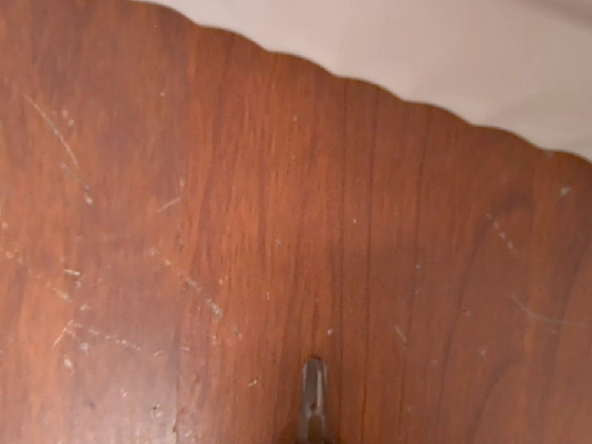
The depth of the spot at pixel <505, 297> is 91 mm.
The depth of the spot at pixel <453, 253> is 92 mm.
The depth of the spot at pixel <124, 86> is 96 mm.
The depth of the spot at pixel <147, 224> is 95 mm.
The depth of the spot at pixel <79, 282> is 95 mm.
The depth of the spot at pixel <65, 85> is 96 mm.
The spot at pixel <490, 216> appears at a camera distance of 92 mm.
distance from the spot at pixel <79, 282> to the spot at pixel <124, 86> is roughly 44 mm
